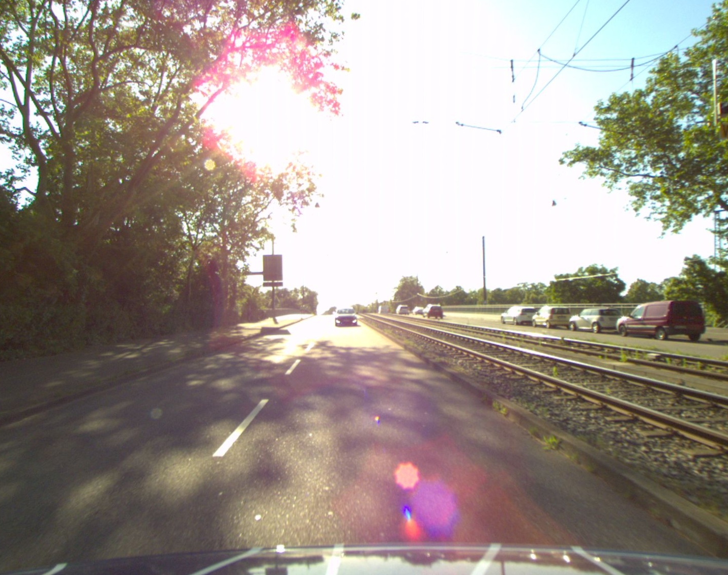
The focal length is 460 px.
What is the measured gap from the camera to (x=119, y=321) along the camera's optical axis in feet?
59.6

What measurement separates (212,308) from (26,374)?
20.2 meters

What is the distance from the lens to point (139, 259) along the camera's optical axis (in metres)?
17.7

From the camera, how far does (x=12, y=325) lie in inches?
483

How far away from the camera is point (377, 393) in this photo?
8.79 m

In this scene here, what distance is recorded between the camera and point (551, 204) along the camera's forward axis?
28257 mm

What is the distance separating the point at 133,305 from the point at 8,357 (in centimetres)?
839

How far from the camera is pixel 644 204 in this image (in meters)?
25.6

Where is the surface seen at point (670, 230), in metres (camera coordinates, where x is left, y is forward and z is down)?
(-17.76, 28.45, -3.25)

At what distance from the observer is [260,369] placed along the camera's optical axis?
491 inches

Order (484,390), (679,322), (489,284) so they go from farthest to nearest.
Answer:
(489,284) > (679,322) > (484,390)

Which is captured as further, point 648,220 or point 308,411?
point 648,220

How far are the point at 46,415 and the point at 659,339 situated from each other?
2316 centimetres

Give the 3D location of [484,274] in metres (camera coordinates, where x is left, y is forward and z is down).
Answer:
(-17.03, 68.78, -1.67)

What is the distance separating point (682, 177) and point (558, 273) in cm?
3424

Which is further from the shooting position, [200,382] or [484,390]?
[200,382]

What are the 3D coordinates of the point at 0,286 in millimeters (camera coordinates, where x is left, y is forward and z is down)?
(10757, 13026, -29)

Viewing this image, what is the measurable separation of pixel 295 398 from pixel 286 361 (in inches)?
240

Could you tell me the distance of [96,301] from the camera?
18.0 m

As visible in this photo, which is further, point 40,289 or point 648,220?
point 648,220

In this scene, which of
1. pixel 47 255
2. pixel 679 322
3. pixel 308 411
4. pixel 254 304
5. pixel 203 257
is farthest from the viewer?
pixel 254 304

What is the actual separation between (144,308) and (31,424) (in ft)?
51.3

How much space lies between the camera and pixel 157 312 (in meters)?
21.8
